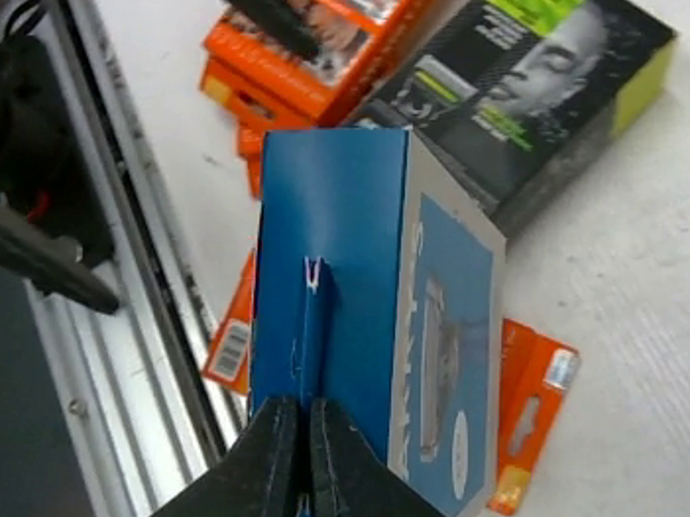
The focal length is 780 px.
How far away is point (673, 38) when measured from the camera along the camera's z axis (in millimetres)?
394

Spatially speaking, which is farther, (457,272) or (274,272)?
(457,272)

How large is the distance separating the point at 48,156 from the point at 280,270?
43.3cm

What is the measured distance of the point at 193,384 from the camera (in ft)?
1.640

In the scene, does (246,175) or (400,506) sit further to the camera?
(246,175)

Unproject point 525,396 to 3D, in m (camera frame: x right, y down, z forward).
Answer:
(0.096, 0.074, 0.416)

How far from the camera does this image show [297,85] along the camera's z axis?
45.8 cm

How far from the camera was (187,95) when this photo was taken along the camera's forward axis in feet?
1.785

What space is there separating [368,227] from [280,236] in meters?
0.020

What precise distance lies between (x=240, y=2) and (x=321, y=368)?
99mm

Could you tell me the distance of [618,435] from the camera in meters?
0.409

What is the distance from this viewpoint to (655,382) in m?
0.409

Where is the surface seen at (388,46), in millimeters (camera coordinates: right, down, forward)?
(25, -123, 460)

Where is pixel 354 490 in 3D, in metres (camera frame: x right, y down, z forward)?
(0.001, 0.028, 0.092)

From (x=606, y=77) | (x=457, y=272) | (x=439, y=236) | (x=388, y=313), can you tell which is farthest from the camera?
(x=606, y=77)

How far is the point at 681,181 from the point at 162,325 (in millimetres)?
327

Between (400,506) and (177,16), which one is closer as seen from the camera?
(400,506)

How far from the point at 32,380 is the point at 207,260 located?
0.514 ft

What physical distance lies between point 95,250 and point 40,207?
60 mm

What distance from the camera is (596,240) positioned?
435 mm

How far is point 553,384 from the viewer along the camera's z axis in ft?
1.362

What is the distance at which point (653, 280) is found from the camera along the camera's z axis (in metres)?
0.421

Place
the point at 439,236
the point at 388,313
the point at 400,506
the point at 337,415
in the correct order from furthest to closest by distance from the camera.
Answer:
the point at 439,236 > the point at 388,313 > the point at 337,415 > the point at 400,506
